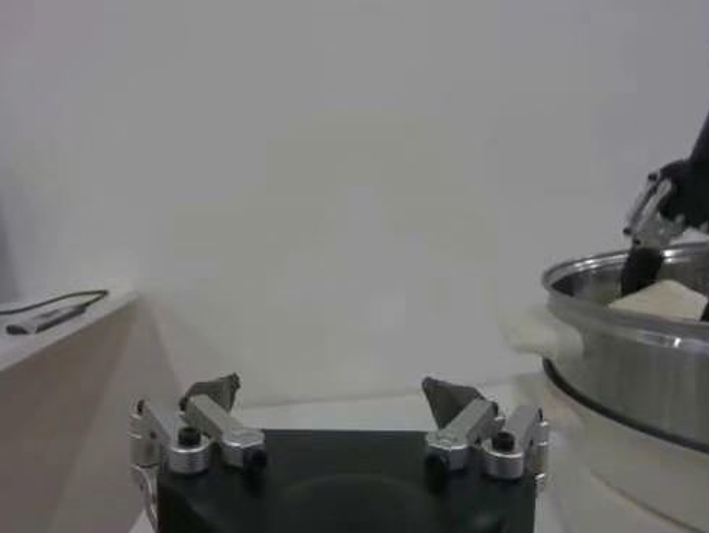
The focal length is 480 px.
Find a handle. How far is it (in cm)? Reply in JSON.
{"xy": [536, 332], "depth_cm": 34.9}
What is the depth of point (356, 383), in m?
0.718
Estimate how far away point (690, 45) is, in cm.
61.4
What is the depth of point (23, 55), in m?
0.704
